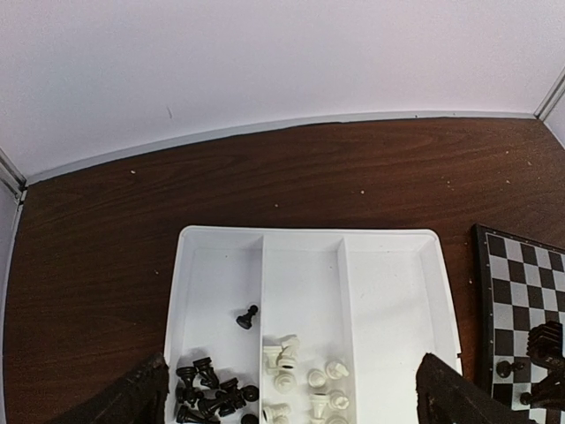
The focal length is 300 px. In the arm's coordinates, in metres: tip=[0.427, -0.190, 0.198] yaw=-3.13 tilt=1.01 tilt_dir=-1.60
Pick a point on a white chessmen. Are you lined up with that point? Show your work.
White chessmen: at (336, 370)
Spot straight below the gripper: (280, 387)
Offset right in the image ≈ 0.048 m
Offset up in the image ≈ 0.013 m
Image right, in the arm's axes = (cos(yaw), sin(yaw)) = (cos(-3.13), sin(-3.13)) = (-1.000, -0.012)
Image up, in the arm's axes = (-sin(yaw), cos(yaw)) = (0.012, -1.000)
Move = offset right × image right + offset up × image up = 0.048 × (-1.000, -0.012) + 0.013 × (0.012, -1.000) = (-0.048, -0.014) m
New position = tip + move = (0.427, -0.190) + (-0.048, -0.014) = (0.379, -0.204) m
Length of the move = √((-0.048)² + (-0.014)²) = 0.050 m
Lined up (within 0.02 m)? 0.050 ≥ 0.02, so no
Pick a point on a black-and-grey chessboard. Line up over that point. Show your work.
Black-and-grey chessboard: at (521, 271)
Spot straight below the gripper: (280, 387)
Offset right in the image ≈ 0.310 m
Offset up in the image ≈ 0.107 m
Image right, in the arm's axes = (cos(yaw), sin(yaw)) = (cos(-3.13), sin(-3.13)) = (-1.000, -0.012)
Image up, in the arm's axes = (-sin(yaw), cos(yaw)) = (0.012, -1.000)
Move = offset right × image right + offset up × image up = 0.310 × (-1.000, -0.012) + 0.107 × (0.012, -1.000) = (-0.309, -0.111) m
New position = tip + move = (0.427, -0.190) + (-0.309, -0.111) = (0.118, -0.301) m
Length of the move = √((-0.309)² + (-0.111)²) = 0.328 m
Already lined up (within 0.02 m)? 0.328 ≥ 0.02, so no
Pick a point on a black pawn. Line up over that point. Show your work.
Black pawn: at (244, 320)
Spot straight below the gripper: (280, 387)
Offset right in the image ≈ -0.035 m
Offset up in the image ≈ 0.061 m
Image right, in the arm's axes = (cos(yaw), sin(yaw)) = (cos(-3.13), sin(-3.13)) = (-1.000, -0.012)
Image up, in the arm's axes = (-sin(yaw), cos(yaw)) = (0.012, -1.000)
Move = offset right × image right + offset up × image up = -0.035 × (-1.000, -0.012) + 0.061 × (0.012, -1.000) = (0.036, -0.061) m
New position = tip + move = (0.427, -0.190) + (0.036, -0.061) = (0.463, -0.251) m
Length of the move = √(0.036² + (-0.061)²) = 0.071 m
Already lined up (within 0.02 m)? 0.071 ≥ 0.02, so no
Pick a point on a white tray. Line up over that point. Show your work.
White tray: at (362, 295)
Spot straight below the gripper: (280, 387)
Offset right in the image ≈ 0.084 m
Offset up in the image ≈ 0.092 m
Image right, in the arm's axes = (cos(yaw), sin(yaw)) = (cos(-3.13), sin(-3.13)) = (-1.000, -0.012)
Image up, in the arm's axes = (-sin(yaw), cos(yaw)) = (0.012, -1.000)
Move = offset right × image right + offset up × image up = 0.084 × (-1.000, -0.012) + 0.092 × (0.012, -1.000) = (-0.083, -0.093) m
New position = tip + move = (0.427, -0.190) + (-0.083, -0.093) = (0.344, -0.283) m
Length of the move = √((-0.083)² + (-0.093)²) = 0.125 m
Already lined up (within 0.02 m)? 0.125 ≥ 0.02, so no
